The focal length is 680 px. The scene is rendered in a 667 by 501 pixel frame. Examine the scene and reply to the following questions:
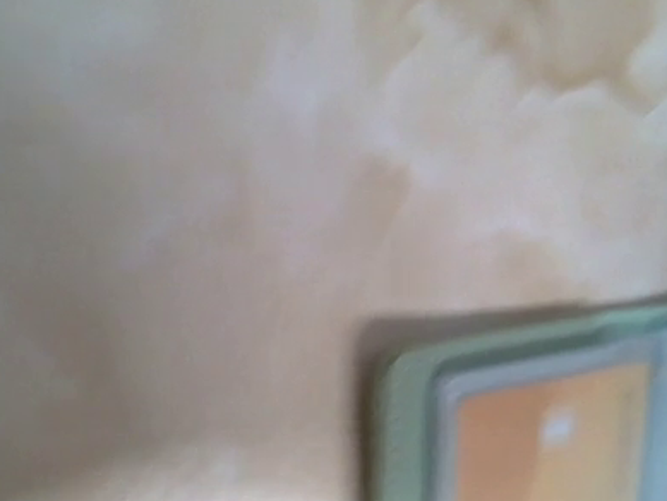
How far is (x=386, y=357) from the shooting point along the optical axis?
128 mm

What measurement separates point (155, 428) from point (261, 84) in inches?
2.30

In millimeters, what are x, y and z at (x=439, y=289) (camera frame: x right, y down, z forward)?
(20, 8, 132)

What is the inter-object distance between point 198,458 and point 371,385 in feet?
0.12

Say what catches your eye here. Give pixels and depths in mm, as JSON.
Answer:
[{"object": "holder", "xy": [403, 416], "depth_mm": 130}]

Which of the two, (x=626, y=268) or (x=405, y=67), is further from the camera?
(x=626, y=268)

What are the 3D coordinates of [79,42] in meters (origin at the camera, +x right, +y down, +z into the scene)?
(-0.036, -0.030, 0.097)

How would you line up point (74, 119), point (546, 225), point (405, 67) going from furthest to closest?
point (546, 225) > point (405, 67) > point (74, 119)

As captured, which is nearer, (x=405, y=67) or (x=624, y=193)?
(x=405, y=67)

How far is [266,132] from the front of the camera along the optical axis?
11.2cm

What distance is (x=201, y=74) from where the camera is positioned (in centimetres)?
10.6

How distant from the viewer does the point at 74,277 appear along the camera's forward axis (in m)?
0.10

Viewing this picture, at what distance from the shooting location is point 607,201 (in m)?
0.15

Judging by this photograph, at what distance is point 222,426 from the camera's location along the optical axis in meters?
0.11

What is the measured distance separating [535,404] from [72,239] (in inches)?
3.90

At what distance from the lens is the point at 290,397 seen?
4.66 inches

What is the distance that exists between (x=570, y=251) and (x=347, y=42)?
67 millimetres

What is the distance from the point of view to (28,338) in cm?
9.6
